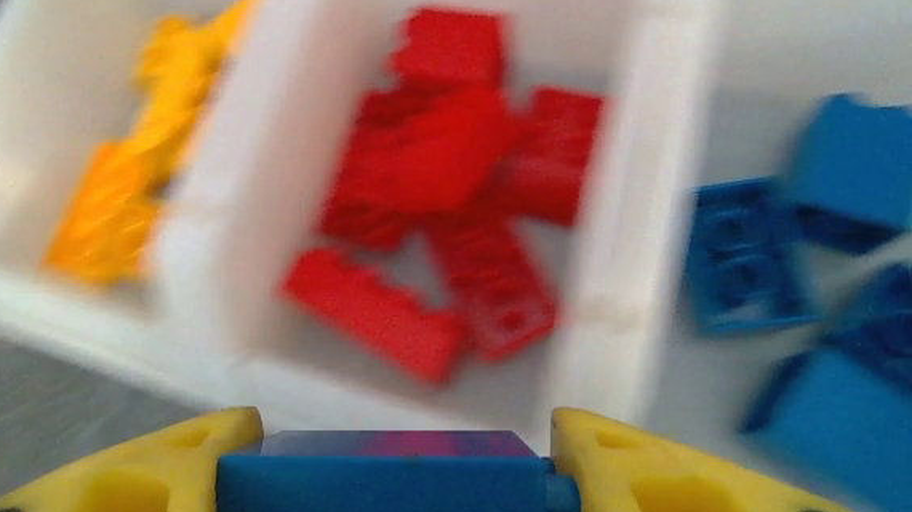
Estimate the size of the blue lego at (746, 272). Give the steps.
Physical span ≈ 4.9 cm
Endpoints: (726, 183), (760, 328)
Apparent span = √((760 − 726)² + (328 − 183)²) = 149 px
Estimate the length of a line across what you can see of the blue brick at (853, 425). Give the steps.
Physical span ≈ 3.2 cm
Endpoints: (824, 479), (880, 378)
Apparent span = √((880 − 824)² + (479 − 378)²) = 115 px
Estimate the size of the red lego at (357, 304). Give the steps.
Physical span ≈ 6.5 cm
Endpoints: (293, 270), (457, 357)
Apparent span = √((457 − 293)² + (357 − 270)²) = 186 px
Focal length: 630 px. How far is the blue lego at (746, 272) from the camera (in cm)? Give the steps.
Distance = focal length × physical span ÷ apparent span = 630 × 4.9 ÷ 149 = 20.7 cm
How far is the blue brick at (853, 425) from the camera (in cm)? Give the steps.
Distance = focal length × physical span ÷ apparent span = 630 × 3.2 ÷ 115 = 17.5 cm
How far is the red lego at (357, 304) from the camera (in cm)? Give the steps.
Distance = focal length × physical span ÷ apparent span = 630 × 6.5 ÷ 186 = 22.0 cm
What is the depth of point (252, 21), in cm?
20.9
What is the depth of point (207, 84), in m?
0.265
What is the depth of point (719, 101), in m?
0.240
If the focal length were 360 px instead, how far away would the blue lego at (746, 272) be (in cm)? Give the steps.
Distance = focal length × physical span ÷ apparent span = 360 × 4.9 ÷ 149 = 11.8 cm
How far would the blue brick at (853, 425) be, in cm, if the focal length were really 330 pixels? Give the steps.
Distance = focal length × physical span ÷ apparent span = 330 × 3.2 ÷ 115 = 9.2 cm
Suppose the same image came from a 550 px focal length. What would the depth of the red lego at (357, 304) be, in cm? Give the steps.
Distance = focal length × physical span ÷ apparent span = 550 × 6.5 ÷ 186 = 19.2 cm
